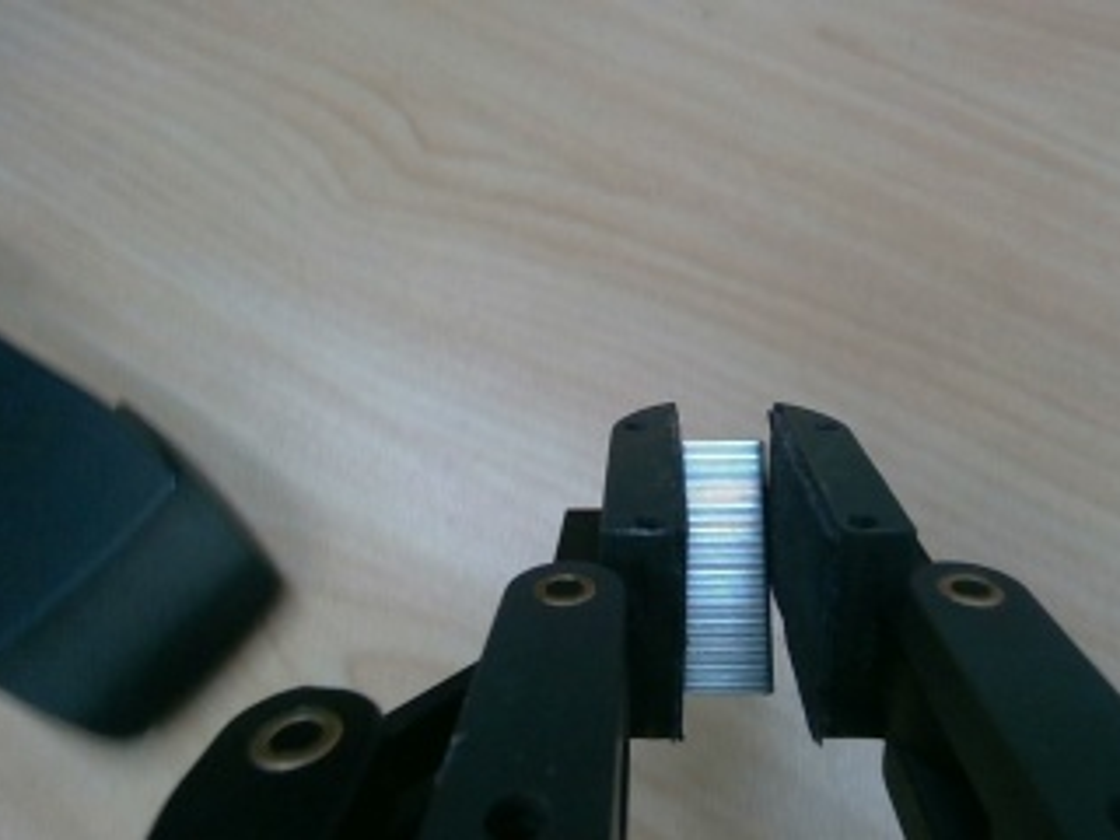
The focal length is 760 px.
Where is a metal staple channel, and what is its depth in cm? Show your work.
Location: (719, 463)
Opposite edges: (725, 442), (729, 690)
Apparent size = √((729 − 725)² + (690 − 442)²) = 248 px
Actual size ≈ 3.2 cm
Distance from the camera = focal length × actual size / apparent size = 760 × 3.2 / 248 = 9.8 cm
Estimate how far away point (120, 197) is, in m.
0.212
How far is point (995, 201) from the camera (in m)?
0.203
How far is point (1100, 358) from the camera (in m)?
0.178
